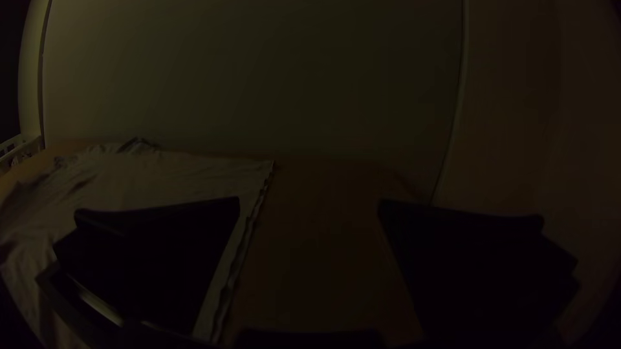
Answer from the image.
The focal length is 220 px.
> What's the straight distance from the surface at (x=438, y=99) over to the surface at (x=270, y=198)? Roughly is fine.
572 millimeters
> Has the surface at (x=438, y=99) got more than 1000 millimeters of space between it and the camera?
no
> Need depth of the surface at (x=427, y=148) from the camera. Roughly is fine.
646 millimeters
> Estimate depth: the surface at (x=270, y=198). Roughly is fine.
366 millimeters
